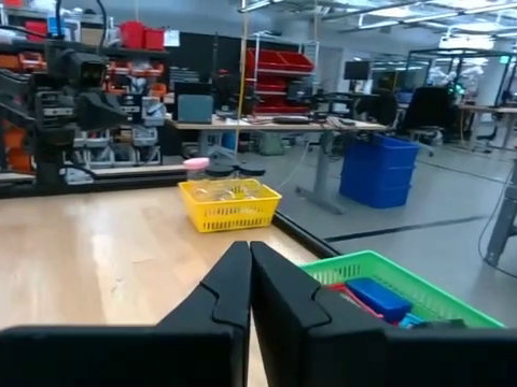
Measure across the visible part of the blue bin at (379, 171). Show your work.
Physical span ≈ 54.4 cm
Edges: (344, 164), (410, 178)
Apparent span = √((410 − 344)² + (178 − 164)²) = 67 px
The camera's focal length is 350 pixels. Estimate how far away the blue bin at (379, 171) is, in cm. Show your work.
Distance = focal length × physical span ÷ apparent span = 350 × 54.4 ÷ 67 = 284.2 cm
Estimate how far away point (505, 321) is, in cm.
158.6
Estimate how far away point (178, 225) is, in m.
0.523
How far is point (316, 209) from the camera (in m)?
2.722
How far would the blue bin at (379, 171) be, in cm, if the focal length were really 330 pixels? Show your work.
Distance = focal length × physical span ÷ apparent span = 330 × 54.4 ÷ 67 = 267.9 cm
